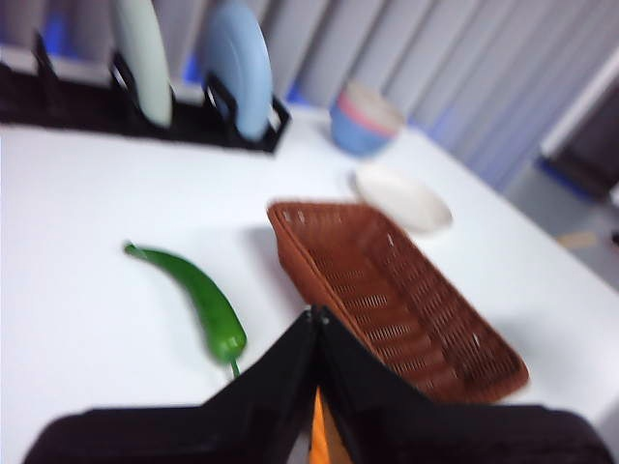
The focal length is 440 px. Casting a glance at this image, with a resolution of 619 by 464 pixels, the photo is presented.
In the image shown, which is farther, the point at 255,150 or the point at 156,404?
the point at 255,150

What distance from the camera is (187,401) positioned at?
0.346 m

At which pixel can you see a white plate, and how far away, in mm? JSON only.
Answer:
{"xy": [401, 196], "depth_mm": 831}

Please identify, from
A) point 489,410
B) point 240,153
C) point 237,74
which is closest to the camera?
point 489,410

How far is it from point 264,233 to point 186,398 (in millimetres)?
249

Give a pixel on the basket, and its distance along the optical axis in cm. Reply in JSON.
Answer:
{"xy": [397, 291], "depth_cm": 53.5}

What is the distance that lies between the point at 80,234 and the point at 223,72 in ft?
1.155

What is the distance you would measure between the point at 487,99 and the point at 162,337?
48.95 inches

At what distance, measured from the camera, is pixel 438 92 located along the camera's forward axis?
125.4 centimetres

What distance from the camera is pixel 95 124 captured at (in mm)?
556

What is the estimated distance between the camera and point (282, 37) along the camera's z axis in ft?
2.890

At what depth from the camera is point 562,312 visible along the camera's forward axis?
2.509ft

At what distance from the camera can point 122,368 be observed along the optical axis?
343mm

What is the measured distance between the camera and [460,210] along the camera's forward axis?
3.036 feet

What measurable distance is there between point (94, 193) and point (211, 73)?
0.319 metres

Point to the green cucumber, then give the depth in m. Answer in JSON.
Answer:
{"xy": [198, 295], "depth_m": 0.399}

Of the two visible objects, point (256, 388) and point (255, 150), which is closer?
point (256, 388)

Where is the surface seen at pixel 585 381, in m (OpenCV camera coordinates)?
(0.381, 0.211, 0.625)

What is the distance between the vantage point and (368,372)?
0.294ft

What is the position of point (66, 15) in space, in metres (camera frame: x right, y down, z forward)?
(-0.377, -0.327, 0.662)
